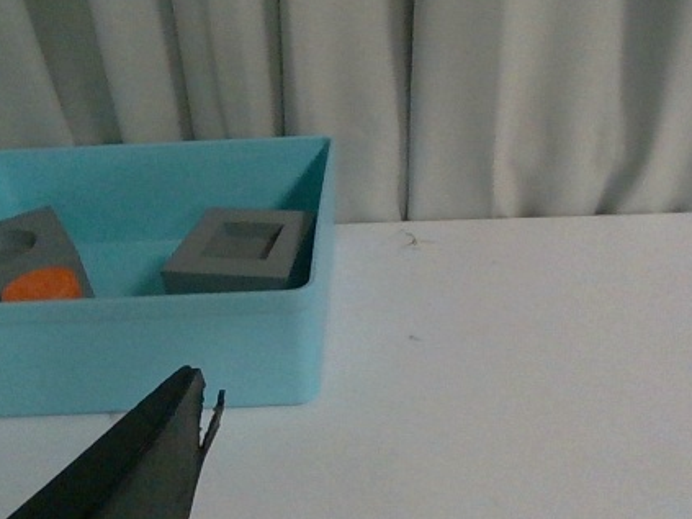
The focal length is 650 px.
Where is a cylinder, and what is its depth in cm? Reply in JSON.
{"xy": [41, 287], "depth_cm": 44.1}
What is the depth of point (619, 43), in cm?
56.5
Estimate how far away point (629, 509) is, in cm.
37.2
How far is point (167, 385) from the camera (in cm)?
9.1
